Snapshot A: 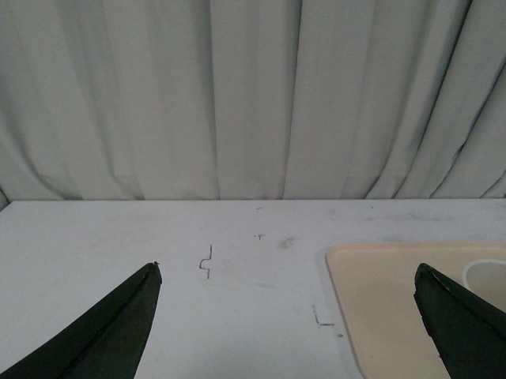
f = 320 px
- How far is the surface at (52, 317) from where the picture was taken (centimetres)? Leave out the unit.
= 38.0
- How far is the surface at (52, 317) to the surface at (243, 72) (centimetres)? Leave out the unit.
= 40.1
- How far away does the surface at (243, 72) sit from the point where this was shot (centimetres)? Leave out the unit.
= 44.2
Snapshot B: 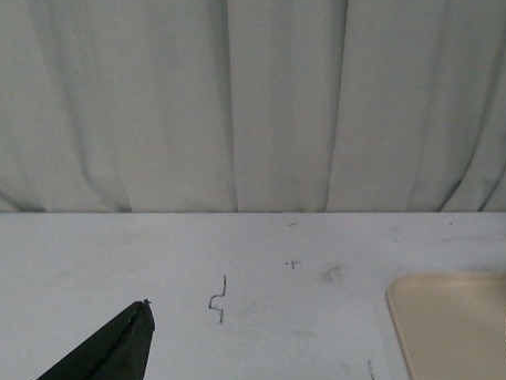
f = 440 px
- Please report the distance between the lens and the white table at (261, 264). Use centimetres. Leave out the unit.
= 51.1
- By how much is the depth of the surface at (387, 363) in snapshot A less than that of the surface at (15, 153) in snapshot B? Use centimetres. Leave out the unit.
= 22.4
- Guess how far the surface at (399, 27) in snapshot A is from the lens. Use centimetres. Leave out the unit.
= 43.1
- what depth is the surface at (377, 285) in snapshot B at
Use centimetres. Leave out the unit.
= 47.3
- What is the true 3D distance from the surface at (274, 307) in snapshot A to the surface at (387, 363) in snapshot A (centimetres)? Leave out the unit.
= 13.7
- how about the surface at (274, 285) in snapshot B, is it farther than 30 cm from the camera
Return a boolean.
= True
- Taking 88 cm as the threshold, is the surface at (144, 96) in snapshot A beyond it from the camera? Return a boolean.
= False
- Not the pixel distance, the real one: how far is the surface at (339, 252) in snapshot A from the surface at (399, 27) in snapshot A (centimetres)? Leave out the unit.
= 33.0
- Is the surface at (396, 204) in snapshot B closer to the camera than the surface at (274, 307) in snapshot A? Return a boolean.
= False
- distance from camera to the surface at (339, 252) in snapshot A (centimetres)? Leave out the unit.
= 48.0
